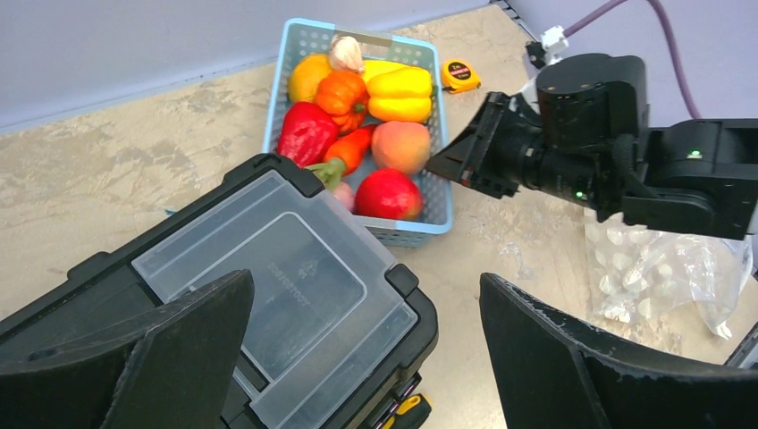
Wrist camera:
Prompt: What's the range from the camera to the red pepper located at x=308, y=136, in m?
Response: Approximately 0.448 m.

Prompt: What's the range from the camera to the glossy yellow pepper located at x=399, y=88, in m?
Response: Approximately 0.487 m.

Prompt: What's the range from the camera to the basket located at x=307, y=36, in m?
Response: Approximately 0.514 m.

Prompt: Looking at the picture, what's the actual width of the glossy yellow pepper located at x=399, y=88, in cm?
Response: Approximately 7.9 cm.

